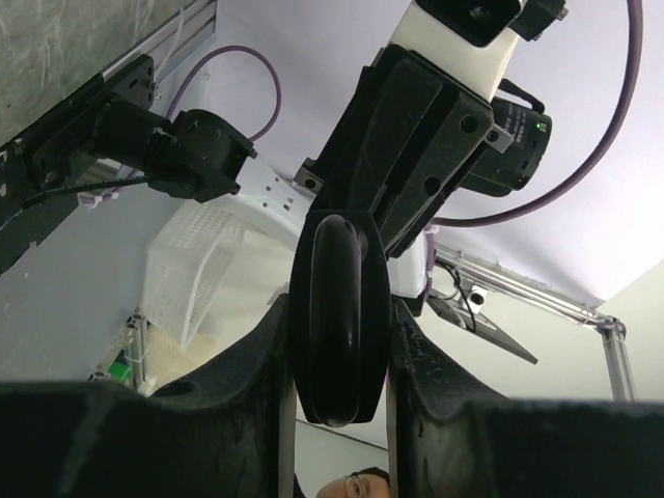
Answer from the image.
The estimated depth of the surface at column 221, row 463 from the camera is 56 millimeters.
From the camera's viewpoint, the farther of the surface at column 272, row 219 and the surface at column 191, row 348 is the surface at column 191, row 348.
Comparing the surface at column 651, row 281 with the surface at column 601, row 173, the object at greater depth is the surface at column 651, row 281.
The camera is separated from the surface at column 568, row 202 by 739 millimeters.
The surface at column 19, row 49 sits 350 millimeters from the camera.
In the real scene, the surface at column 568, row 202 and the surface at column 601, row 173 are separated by 74 millimeters, point to point.
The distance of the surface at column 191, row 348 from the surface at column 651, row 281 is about 1492 millimeters.
